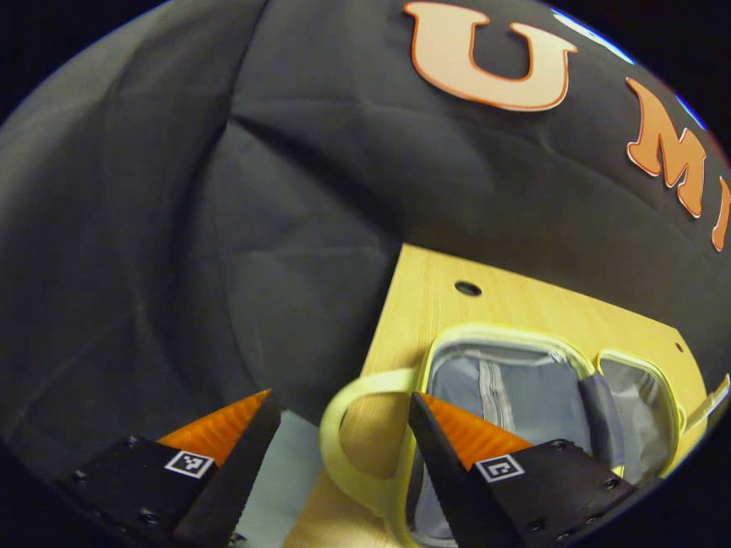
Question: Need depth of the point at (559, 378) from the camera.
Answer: About 256 millimeters.

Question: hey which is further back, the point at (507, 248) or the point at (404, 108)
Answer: The point at (507, 248).

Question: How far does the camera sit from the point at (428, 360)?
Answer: About 242 millimeters.

